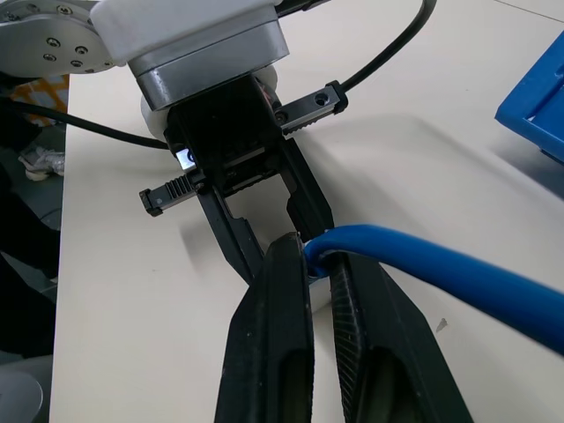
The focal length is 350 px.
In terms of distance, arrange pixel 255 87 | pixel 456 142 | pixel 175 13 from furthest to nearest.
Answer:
pixel 456 142 > pixel 255 87 > pixel 175 13

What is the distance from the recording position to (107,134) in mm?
203

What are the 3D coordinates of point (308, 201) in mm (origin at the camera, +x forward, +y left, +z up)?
(140, -12, 4)

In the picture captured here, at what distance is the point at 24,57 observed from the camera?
17.5cm

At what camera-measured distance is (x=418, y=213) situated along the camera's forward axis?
171mm

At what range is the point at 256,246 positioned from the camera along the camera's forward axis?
0.436 feet

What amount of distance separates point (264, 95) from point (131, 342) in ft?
0.413

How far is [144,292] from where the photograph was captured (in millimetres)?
175

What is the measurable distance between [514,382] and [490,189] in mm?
91

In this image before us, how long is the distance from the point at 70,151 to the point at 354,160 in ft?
0.719

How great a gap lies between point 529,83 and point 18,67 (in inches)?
9.86

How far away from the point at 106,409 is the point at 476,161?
0.212 meters

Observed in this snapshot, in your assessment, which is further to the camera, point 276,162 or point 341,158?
point 341,158

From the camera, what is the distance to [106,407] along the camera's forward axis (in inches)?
5.57

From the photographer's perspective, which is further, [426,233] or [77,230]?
[77,230]

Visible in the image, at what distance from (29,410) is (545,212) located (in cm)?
36.2

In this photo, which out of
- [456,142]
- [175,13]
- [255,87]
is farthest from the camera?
[456,142]

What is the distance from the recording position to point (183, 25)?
0.084 meters

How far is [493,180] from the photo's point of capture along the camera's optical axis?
175 millimetres

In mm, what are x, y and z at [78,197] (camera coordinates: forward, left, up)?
(234, 136, 9)

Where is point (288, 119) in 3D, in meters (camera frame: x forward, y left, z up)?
(0.145, -0.004, 0.038)

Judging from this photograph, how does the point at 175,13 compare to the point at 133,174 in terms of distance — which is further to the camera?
the point at 133,174

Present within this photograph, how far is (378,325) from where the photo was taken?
62 millimetres
